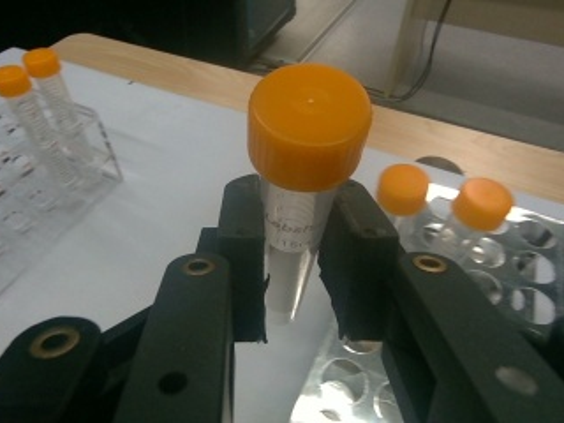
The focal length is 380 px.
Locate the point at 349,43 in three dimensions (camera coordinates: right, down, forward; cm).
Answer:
(34.4, -85.9, 196.7)

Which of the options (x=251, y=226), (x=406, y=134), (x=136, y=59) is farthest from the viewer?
(x=136, y=59)

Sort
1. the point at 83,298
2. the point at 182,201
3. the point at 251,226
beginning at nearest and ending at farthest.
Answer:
the point at 251,226
the point at 83,298
the point at 182,201

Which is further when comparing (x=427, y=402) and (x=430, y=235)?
(x=430, y=235)

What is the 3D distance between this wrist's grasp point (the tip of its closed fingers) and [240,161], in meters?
0.25

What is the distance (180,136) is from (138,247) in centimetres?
13.4

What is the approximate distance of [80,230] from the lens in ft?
0.98

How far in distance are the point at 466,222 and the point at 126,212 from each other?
257 millimetres

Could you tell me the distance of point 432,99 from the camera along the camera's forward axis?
1.63 meters

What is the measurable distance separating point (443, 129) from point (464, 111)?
1.32m

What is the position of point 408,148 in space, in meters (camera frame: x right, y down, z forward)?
(0.129, -0.065, 0.401)

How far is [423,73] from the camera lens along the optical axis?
1.67 m

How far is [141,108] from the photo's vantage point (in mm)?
406

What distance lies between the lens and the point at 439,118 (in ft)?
5.07

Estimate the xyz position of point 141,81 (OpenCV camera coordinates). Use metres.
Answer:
(-0.178, -0.165, 0.477)

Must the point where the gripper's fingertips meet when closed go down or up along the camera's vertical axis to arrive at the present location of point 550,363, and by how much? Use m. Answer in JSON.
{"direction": "down", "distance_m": 0.017}

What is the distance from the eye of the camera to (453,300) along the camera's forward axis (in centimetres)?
6.4

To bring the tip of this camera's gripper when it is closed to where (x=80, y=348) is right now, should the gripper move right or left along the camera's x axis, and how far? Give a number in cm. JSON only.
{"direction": "left", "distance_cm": 3.3}

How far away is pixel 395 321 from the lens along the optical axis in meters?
0.08

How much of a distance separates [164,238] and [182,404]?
264 mm

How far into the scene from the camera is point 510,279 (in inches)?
7.65

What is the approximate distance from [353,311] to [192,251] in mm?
224

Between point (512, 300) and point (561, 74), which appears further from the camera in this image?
point (561, 74)

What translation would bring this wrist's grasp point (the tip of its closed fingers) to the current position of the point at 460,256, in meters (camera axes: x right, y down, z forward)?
(0.076, 0.014, 0.062)

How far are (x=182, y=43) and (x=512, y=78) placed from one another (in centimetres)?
144.3

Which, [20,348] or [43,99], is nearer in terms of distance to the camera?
[20,348]

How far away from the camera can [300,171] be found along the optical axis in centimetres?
6.0
